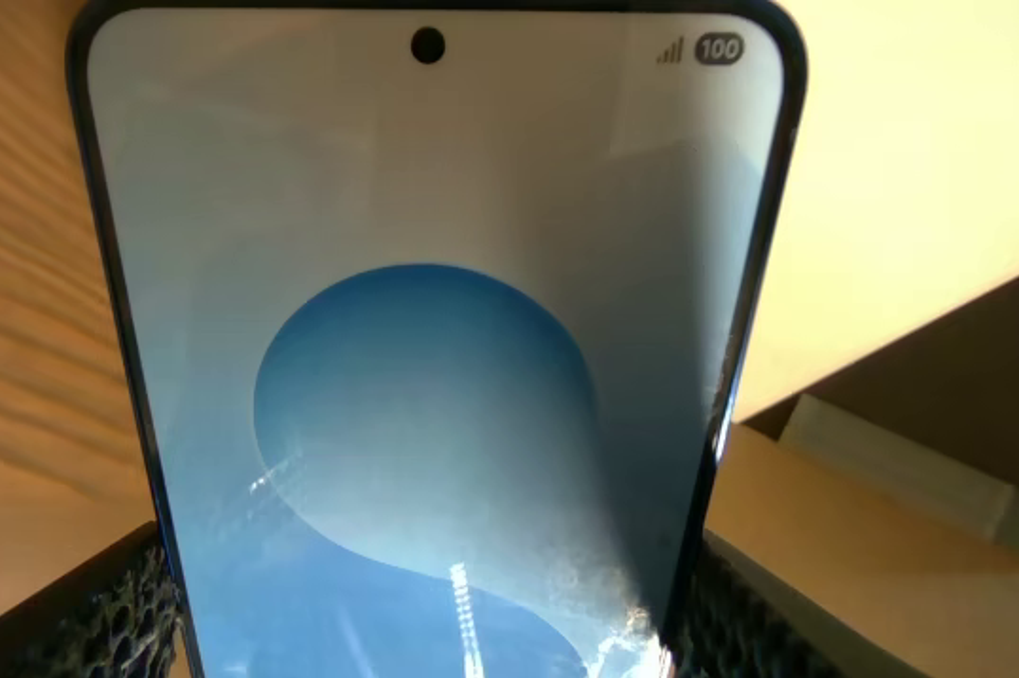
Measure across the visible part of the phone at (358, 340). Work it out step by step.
True size: about 7.4 cm
Endpoints: (122, 340), (745, 340)
Apparent size = 745 - 122 = 623 px
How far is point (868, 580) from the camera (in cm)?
79.9
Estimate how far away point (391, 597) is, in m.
0.088
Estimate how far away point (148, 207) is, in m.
0.068
